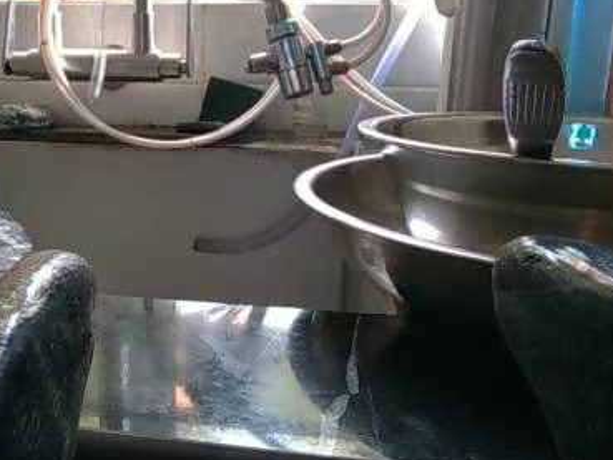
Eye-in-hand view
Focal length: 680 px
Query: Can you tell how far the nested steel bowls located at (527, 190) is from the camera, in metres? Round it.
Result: Looks like 0.18 m.
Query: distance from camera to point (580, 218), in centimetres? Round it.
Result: The camera is 18 cm from point (580, 218).
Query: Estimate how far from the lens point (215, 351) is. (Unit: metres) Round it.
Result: Depth: 0.18 m.
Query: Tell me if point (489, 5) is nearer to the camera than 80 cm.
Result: Yes
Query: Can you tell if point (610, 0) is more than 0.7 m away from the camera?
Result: No
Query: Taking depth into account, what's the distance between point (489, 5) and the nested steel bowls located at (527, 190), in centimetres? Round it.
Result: That's roughly 24 cm.
